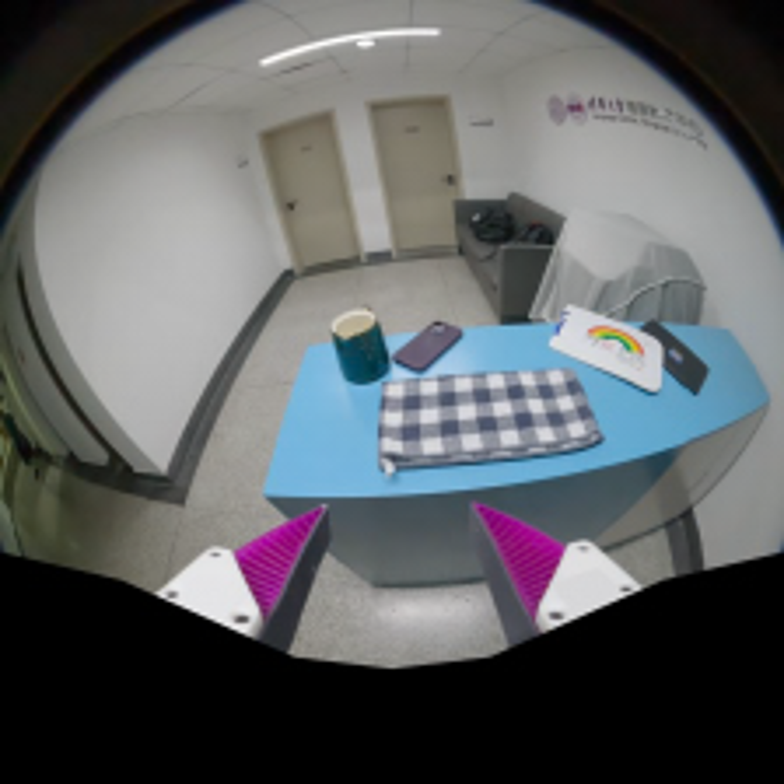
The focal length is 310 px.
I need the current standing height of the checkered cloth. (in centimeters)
1.9 centimeters.
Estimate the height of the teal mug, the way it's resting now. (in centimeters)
11.1 centimeters.
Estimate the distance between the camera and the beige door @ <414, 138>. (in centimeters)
262.9 centimeters.
